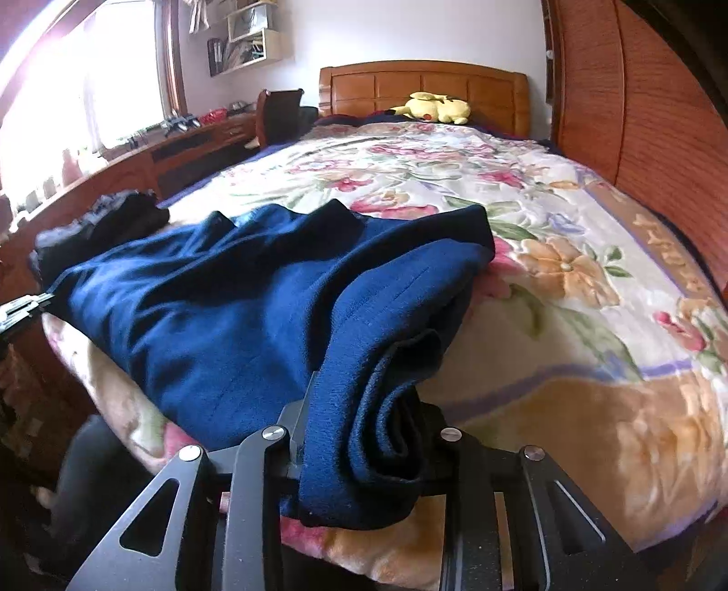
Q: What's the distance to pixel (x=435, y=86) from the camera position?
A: 1229 millimetres.
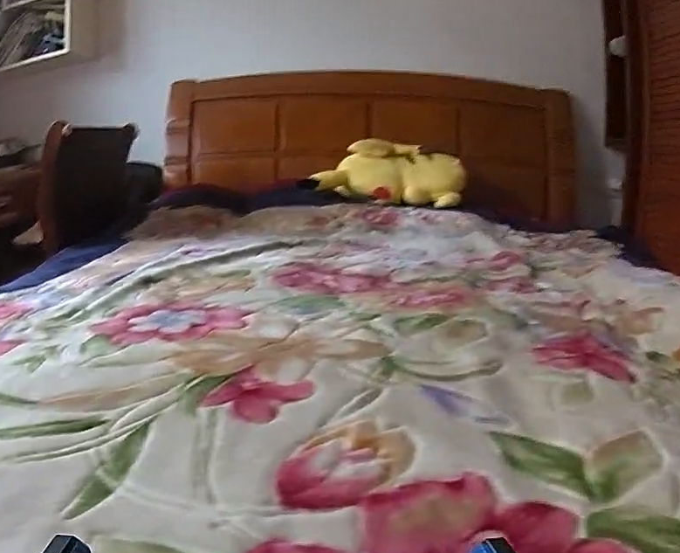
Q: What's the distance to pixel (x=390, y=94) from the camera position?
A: 1628 millimetres.
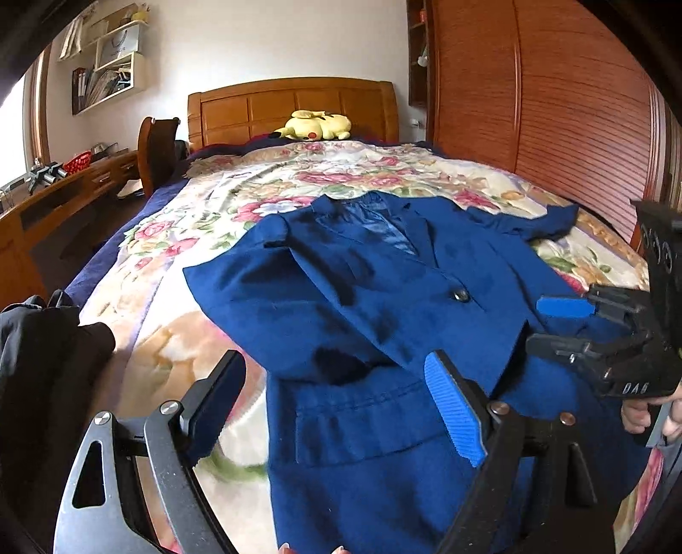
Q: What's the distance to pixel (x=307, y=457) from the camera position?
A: 138 millimetres.
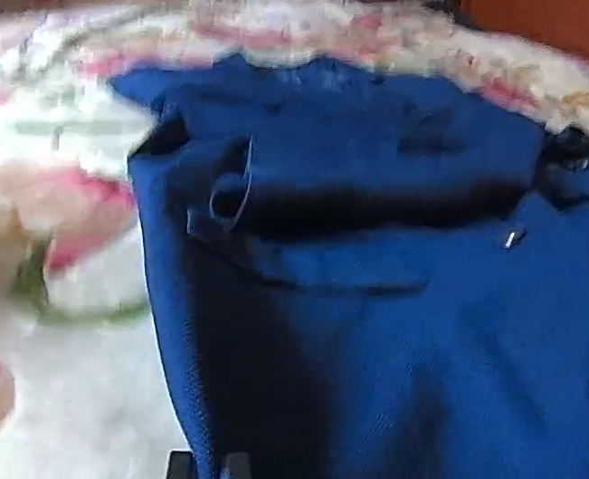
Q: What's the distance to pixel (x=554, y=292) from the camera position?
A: 241 millimetres.
